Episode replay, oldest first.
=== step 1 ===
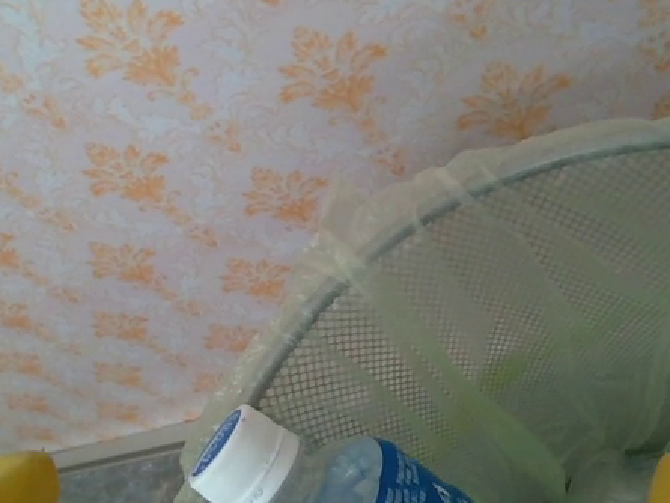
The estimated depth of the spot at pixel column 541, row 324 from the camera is 24.9 centimeters.
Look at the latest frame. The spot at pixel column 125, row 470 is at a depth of 64.0 centimeters.
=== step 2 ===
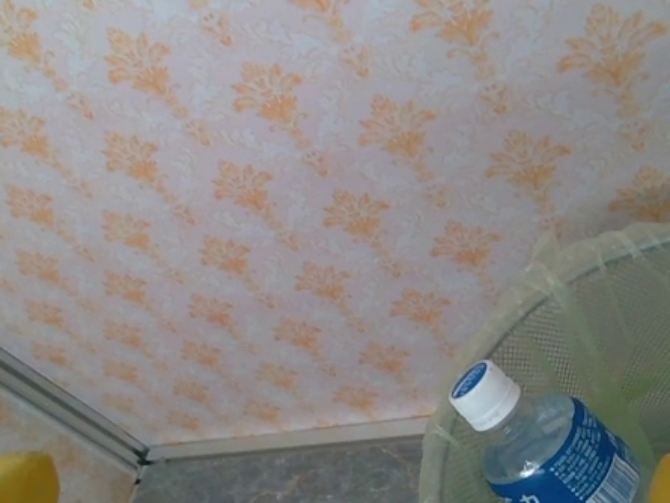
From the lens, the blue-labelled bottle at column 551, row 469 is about 27.1 centimeters away.
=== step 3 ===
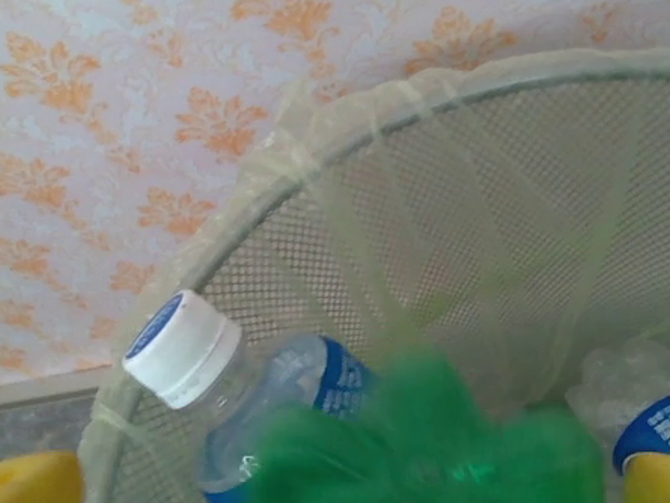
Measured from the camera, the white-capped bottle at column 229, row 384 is 17.6 centimeters away.
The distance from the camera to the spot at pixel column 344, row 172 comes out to 21.0 centimeters.
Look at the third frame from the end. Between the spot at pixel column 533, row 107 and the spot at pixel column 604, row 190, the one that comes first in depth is the spot at pixel column 604, row 190.
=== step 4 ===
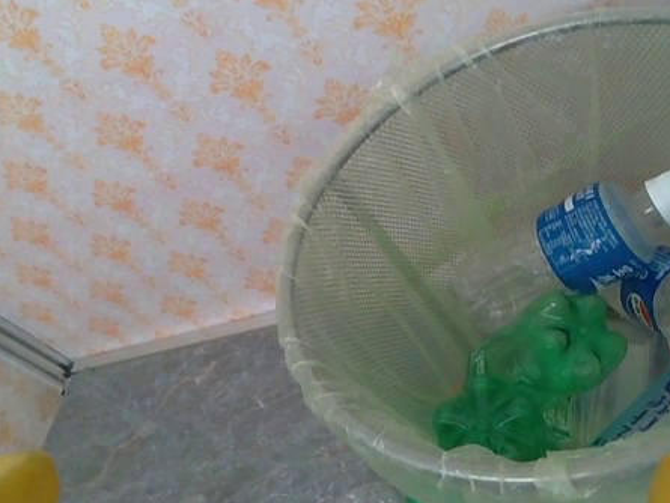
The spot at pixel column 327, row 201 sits 35.5 centimeters from the camera.
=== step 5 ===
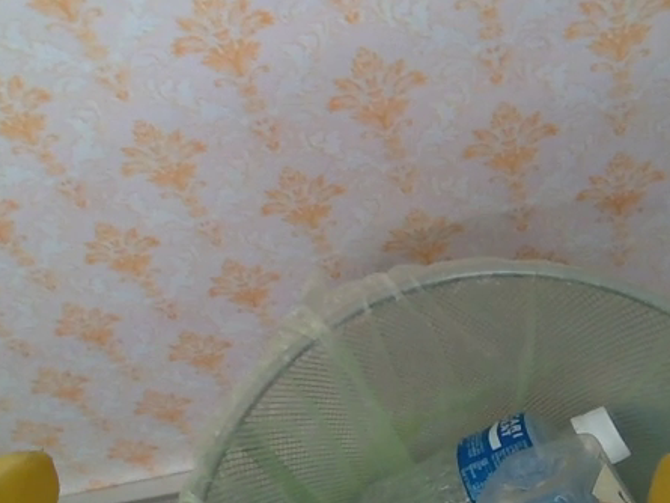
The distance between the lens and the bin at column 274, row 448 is 31.2 centimeters.
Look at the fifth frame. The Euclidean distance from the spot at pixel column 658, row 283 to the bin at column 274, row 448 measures 34.2 centimeters.
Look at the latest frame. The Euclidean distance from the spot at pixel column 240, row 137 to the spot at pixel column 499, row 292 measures 18.6 centimeters.
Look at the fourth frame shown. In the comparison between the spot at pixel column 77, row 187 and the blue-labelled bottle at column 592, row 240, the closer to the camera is the blue-labelled bottle at column 592, row 240.
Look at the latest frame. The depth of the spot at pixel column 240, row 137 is 37.5 centimeters.
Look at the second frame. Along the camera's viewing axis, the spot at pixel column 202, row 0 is 37.6 centimeters out.
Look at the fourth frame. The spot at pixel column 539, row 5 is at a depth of 43.2 centimeters.
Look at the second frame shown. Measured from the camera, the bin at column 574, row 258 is 32.1 centimeters away.
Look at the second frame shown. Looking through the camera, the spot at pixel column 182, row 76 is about 42.0 centimeters away.
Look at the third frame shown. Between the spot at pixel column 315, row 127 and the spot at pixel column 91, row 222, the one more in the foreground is the spot at pixel column 315, row 127.
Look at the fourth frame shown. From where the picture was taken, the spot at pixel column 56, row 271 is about 76.3 centimeters away.
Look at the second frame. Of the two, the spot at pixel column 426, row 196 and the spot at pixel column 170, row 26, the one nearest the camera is the spot at pixel column 170, row 26.
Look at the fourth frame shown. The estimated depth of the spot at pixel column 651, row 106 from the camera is 33.2 centimeters.
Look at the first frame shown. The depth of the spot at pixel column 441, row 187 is 20.3 centimeters.
